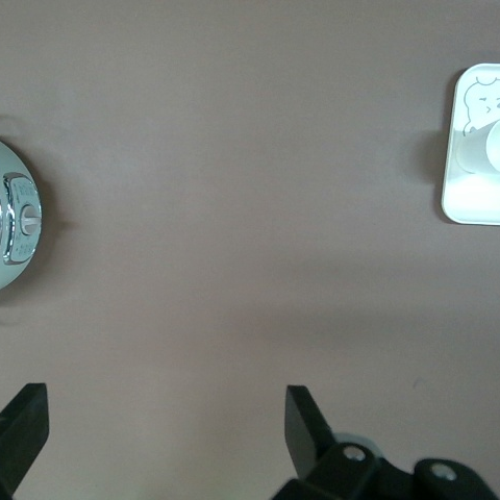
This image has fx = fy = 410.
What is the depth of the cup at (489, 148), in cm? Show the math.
True size ≈ 6.4 cm
Endpoints: (489, 124), (489, 174)
Apparent size = 174 − 124 = 50 px
Depth = focal length × true size / apparent size = 410 × 6.4 / 50 = 52.5 cm
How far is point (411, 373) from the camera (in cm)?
62.0
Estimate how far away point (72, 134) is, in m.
0.603
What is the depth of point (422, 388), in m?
0.622
